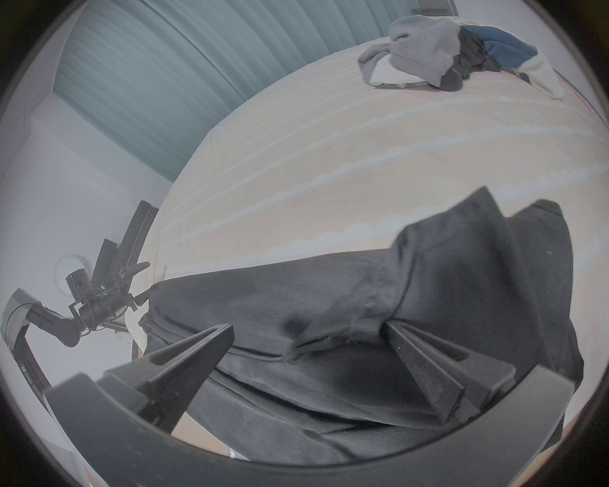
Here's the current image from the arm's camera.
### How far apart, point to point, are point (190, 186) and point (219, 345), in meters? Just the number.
0.667

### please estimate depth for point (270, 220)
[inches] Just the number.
7.8

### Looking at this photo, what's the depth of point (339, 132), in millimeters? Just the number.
207

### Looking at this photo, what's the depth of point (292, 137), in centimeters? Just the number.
26.8

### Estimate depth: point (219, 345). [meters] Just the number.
0.073

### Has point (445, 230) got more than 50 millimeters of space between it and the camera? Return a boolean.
true

